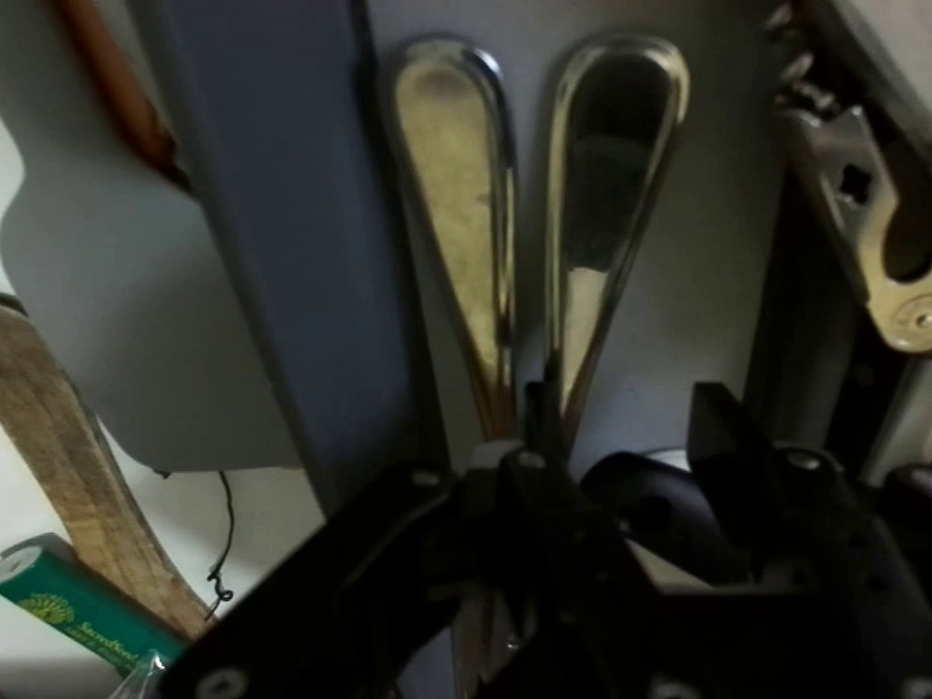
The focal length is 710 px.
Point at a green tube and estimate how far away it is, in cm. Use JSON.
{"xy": [80, 607], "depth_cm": 23.4}
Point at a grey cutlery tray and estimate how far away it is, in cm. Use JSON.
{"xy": [274, 214], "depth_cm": 11.5}
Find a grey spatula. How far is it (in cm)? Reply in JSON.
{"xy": [128, 311], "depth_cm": 16.0}
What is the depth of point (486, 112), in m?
0.130
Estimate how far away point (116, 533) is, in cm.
22.8
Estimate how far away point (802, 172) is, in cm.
12.8
